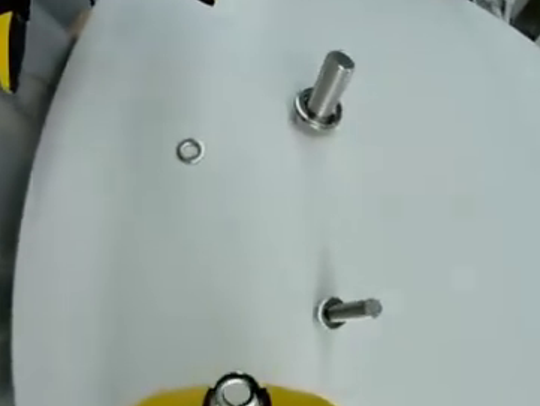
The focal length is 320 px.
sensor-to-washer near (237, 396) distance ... 4.6 in
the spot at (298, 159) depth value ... 8.7 in
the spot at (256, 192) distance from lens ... 8.1 in
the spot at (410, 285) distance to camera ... 8.0 in
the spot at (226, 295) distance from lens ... 7.1 in
